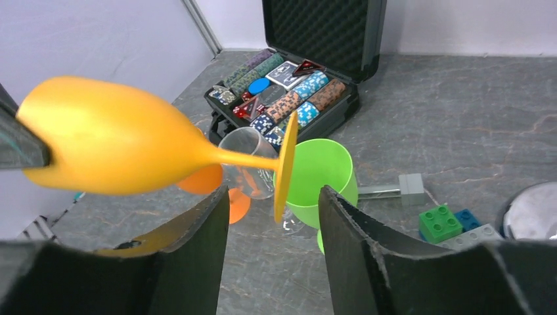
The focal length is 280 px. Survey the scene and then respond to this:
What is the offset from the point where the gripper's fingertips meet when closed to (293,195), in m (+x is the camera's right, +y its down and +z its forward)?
(0.020, 0.025, 0.176)

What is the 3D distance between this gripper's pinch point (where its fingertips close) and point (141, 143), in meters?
0.081

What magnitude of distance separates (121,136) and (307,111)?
14.83 inches

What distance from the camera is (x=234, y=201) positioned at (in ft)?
1.632

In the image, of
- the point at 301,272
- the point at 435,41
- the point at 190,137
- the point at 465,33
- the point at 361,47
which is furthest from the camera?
the point at 435,41

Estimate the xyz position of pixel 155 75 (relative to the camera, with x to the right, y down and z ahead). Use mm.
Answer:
(-377, -256, 876)

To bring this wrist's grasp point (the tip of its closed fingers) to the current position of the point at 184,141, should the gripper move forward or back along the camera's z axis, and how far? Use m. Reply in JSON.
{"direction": "forward", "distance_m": 0.024}

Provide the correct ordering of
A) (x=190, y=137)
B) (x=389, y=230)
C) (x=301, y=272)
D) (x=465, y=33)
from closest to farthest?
(x=389, y=230) → (x=190, y=137) → (x=301, y=272) → (x=465, y=33)

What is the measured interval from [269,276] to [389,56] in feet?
1.677

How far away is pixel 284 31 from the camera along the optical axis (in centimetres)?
65.6

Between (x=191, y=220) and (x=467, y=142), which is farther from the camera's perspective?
(x=467, y=142)

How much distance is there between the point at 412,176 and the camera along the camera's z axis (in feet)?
1.280

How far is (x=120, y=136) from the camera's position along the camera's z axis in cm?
15.9

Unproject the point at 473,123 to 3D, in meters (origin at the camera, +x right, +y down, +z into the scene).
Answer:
(0.307, -0.054, 0.441)

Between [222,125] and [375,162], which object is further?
[222,125]

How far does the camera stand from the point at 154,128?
0.165m

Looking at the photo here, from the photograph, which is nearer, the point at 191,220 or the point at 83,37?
the point at 191,220

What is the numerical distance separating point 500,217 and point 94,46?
91.8 centimetres

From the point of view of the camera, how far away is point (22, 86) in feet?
2.113

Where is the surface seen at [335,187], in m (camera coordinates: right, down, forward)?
(0.071, 0.035, 0.348)

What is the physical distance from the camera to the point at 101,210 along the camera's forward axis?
653mm

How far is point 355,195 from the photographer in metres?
0.293

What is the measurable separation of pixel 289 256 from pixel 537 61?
1.702ft

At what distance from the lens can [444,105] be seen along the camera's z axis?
48.2 cm

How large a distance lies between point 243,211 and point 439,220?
30.1 centimetres

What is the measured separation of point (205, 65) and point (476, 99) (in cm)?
83.1

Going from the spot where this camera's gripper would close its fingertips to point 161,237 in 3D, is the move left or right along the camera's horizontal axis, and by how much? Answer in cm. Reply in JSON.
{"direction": "left", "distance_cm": 3.1}
